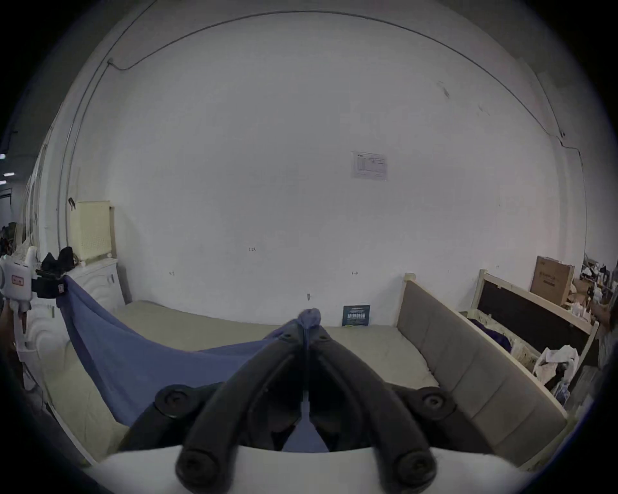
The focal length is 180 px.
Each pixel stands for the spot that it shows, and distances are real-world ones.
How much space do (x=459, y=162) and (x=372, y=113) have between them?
0.721 metres

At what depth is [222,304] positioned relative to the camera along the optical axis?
1077 mm

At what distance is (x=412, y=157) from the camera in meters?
0.931

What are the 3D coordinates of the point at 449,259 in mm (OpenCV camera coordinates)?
(988, 86, 1044)

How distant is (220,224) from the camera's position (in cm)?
100.3

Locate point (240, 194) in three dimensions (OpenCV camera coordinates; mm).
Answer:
(-395, -303, 976)

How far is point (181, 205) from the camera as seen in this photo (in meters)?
0.981

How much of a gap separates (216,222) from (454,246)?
5.207ft

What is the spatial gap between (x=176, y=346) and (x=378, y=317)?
48.07 inches

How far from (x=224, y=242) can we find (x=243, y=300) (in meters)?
0.382

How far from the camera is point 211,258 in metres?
1.034

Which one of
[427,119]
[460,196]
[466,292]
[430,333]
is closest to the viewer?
[430,333]

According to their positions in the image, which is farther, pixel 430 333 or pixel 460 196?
pixel 460 196

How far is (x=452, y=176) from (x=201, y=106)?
1.793 m

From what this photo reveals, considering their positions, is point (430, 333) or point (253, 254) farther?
point (253, 254)

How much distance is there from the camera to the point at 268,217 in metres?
0.999

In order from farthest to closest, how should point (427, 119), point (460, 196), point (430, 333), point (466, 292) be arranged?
point (466, 292) > point (460, 196) > point (427, 119) > point (430, 333)

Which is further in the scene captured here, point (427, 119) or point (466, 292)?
point (466, 292)

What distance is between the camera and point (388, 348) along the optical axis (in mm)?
798

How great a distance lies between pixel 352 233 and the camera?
1.014m

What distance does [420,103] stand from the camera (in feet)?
2.792

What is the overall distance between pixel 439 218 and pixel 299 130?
1032mm

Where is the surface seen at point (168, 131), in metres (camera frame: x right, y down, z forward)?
(-1.027, -0.844, 0.888)
